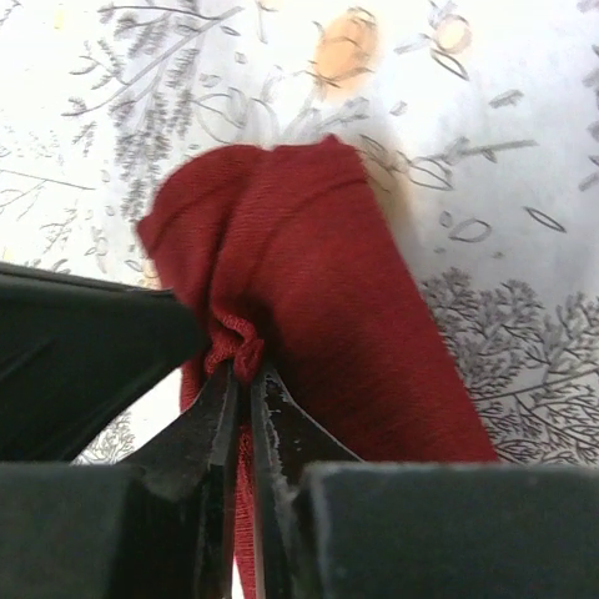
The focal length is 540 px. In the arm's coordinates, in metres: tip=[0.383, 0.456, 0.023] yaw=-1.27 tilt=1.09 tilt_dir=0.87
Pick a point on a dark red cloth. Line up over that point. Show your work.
Dark red cloth: at (263, 230)
Spot straight below the gripper: (245, 371)
Error right in the image ≈ 0.024 m
Error up in the image ≈ 0.036 m
Image right, in the arm's axes = (cos(yaw), sin(yaw)) = (cos(-1.27), sin(-1.27)) = (0.296, -0.955)
Image up, in the arm's axes = (-sin(yaw), cos(yaw)) = (0.955, 0.296)
Move = error right · image right + error up · image up = 0.024 · (0.296, -0.955) + 0.036 · (0.955, 0.296) = (0.041, -0.012) m
New position = tip + move = (0.383, 0.456) + (0.041, -0.012) = (0.424, 0.444) m
Length of the move = √(0.041² + (-0.012)²) = 0.043 m
Lined up before moving (within 0.02 m)? 0.043 ≥ 0.02, so no
